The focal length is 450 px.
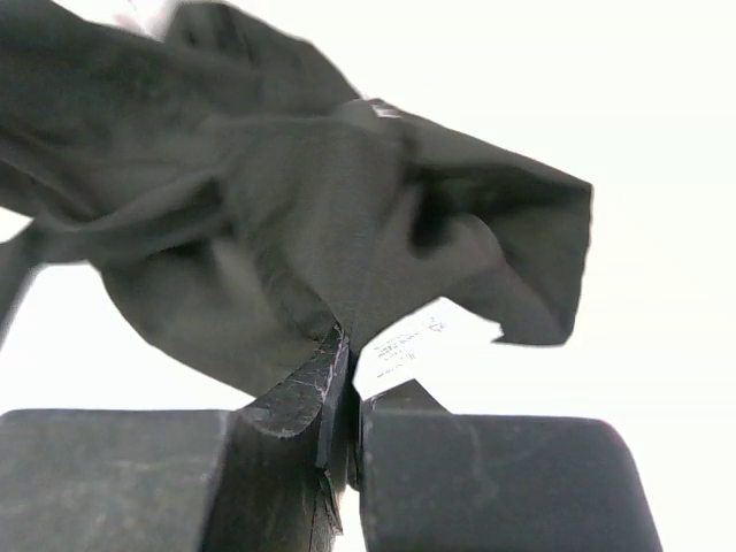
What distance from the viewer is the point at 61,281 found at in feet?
1.267

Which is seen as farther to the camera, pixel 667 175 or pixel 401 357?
pixel 667 175

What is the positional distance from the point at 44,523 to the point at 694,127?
19.48 inches

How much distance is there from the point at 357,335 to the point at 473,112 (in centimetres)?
36.2

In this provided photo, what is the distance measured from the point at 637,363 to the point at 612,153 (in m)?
0.187

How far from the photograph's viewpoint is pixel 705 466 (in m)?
0.354

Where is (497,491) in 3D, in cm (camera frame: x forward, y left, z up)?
(3.0, -0.8, -1.5)

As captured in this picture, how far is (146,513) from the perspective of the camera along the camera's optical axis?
0.029m

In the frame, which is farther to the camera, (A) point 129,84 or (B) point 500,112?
(B) point 500,112

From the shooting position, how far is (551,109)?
1.381 ft

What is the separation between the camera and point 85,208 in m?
0.318

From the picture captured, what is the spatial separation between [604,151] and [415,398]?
0.403 meters

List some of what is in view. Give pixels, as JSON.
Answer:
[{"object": "white label", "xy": [414, 338]}]

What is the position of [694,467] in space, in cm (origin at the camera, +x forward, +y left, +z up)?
(35.6, -25.2, -15.5)

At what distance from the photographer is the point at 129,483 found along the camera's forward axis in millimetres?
30

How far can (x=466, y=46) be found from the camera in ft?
1.456

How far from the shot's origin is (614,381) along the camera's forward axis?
37.3 cm

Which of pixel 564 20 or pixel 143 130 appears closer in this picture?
pixel 143 130
